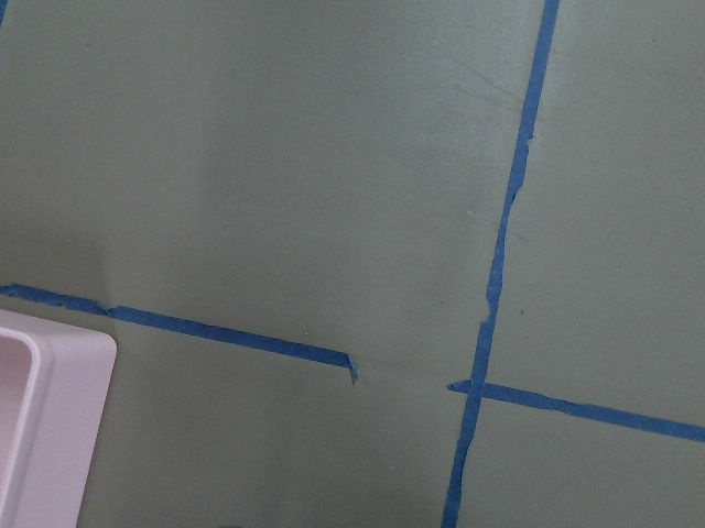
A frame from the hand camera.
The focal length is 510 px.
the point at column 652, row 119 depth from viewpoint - 360mm.
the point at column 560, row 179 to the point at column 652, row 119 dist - 79mm.
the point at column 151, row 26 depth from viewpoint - 377mm.
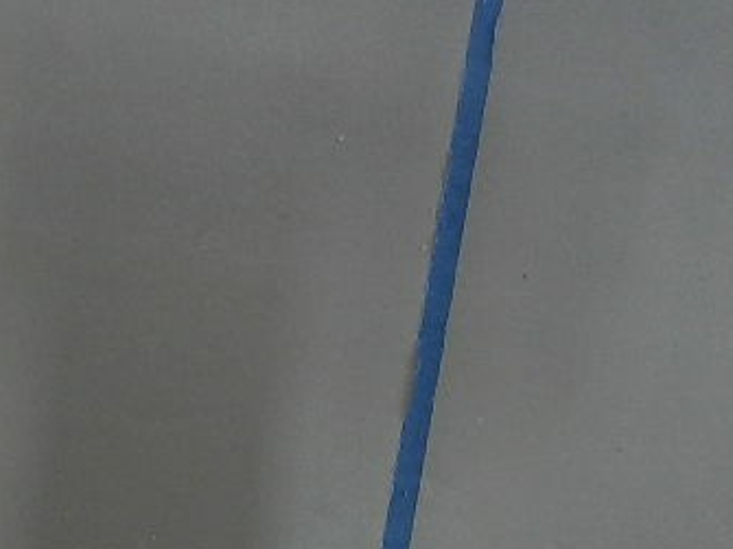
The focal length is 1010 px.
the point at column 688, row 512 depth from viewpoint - 373mm.
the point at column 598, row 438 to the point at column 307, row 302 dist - 118mm.
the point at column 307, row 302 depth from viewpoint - 377mm.
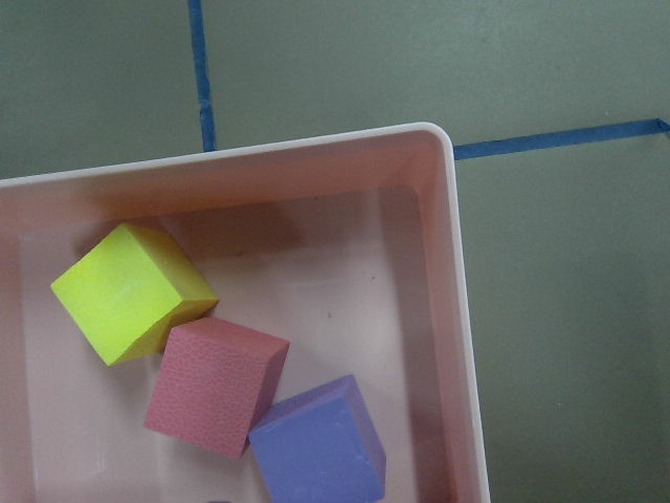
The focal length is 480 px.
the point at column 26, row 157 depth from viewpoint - 373mm.
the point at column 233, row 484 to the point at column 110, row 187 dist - 218mm.
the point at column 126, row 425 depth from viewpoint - 351mm.
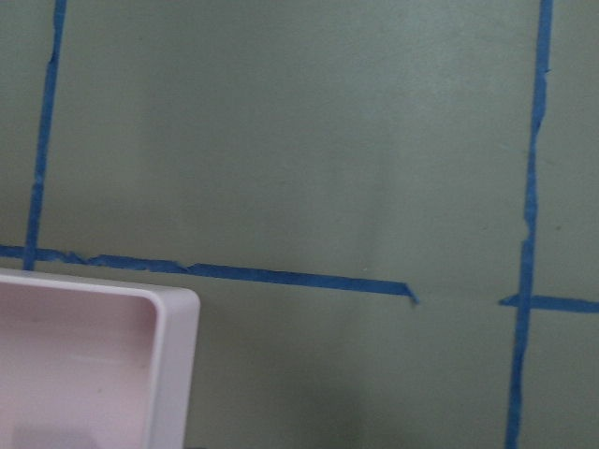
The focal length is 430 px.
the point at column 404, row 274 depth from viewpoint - 340mm.
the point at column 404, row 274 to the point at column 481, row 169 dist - 102mm.
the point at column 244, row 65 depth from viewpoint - 358mm.
